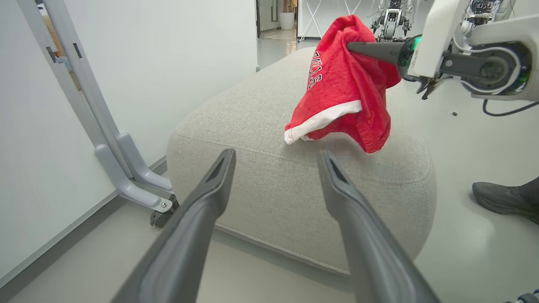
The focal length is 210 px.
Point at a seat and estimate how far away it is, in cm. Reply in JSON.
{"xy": [273, 190], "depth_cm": 37.9}
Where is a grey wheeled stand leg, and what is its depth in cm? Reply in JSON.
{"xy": [114, 169], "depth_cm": 64.4}
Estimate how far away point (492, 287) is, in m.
0.47
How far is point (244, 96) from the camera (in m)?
0.54
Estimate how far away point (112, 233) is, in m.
0.63
